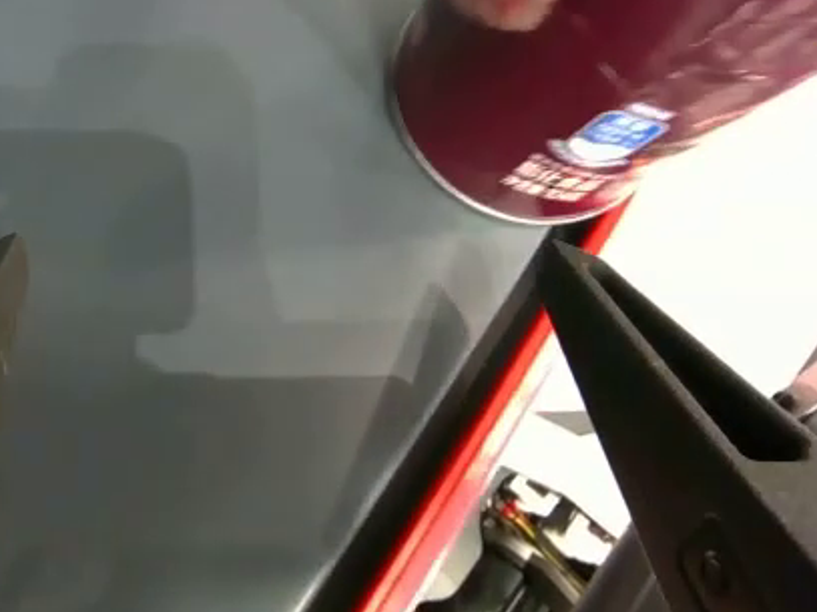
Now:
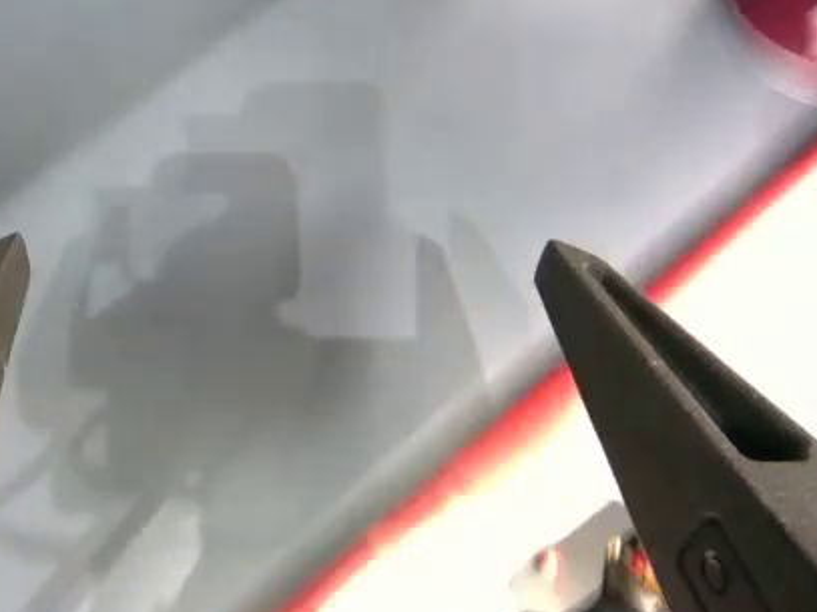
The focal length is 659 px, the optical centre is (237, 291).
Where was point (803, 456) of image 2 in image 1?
on the gripper
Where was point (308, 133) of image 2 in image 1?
out of view
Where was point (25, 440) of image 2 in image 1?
out of view
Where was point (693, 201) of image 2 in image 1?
[476, 338]
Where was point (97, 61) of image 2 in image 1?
out of view
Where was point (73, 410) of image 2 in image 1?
out of view
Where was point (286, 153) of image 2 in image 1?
out of view
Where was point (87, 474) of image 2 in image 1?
out of view
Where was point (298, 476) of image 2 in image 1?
out of view
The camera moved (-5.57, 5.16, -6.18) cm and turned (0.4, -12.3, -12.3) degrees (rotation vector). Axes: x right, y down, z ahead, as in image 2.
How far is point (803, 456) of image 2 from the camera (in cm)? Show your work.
Match in image 1: it moves with the camera, so can't triangulate
Estimated depth ≈ 8.0 cm
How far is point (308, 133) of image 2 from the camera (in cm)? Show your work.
Match in image 1: out of view, so can't triangulate
Estimated depth ≈ 20.9 cm
